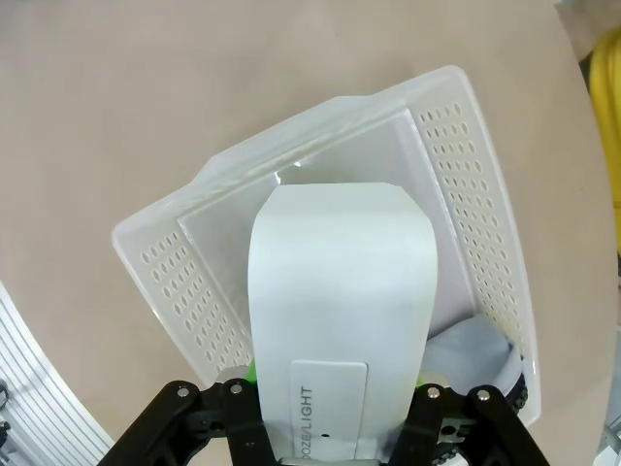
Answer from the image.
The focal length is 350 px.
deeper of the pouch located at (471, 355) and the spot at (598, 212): the spot at (598, 212)
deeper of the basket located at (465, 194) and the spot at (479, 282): the spot at (479, 282)
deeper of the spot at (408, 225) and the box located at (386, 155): the box located at (386, 155)
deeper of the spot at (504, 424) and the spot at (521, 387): the spot at (521, 387)
